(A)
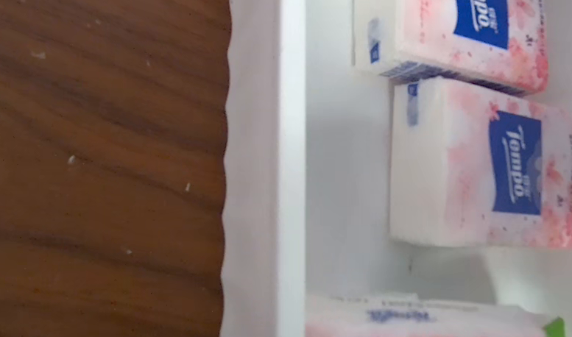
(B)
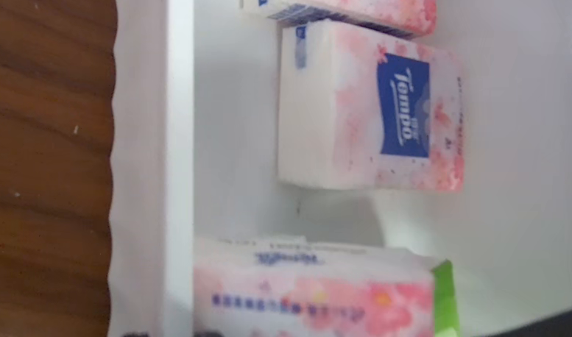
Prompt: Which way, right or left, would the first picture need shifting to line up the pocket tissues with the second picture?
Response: left

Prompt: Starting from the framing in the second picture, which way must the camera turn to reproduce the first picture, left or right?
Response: left

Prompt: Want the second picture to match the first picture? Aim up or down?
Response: up

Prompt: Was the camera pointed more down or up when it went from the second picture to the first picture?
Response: up

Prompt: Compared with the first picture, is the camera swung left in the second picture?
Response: no

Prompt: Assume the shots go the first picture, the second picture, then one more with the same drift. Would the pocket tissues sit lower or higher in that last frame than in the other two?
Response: higher

